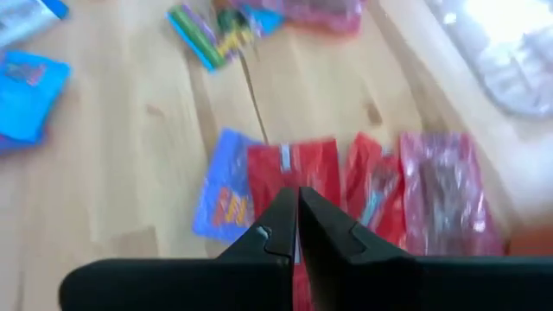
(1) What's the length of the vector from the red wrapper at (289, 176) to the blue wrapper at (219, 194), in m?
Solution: 0.047 m.
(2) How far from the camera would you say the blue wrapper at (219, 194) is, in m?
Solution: 0.183 m.
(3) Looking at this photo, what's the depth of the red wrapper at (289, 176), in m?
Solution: 0.180 m.
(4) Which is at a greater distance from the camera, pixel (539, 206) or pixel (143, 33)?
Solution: Pixel (143, 33).
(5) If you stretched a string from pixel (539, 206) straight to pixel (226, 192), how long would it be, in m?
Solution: 0.205 m.
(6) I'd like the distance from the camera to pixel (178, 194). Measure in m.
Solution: 0.193 m.
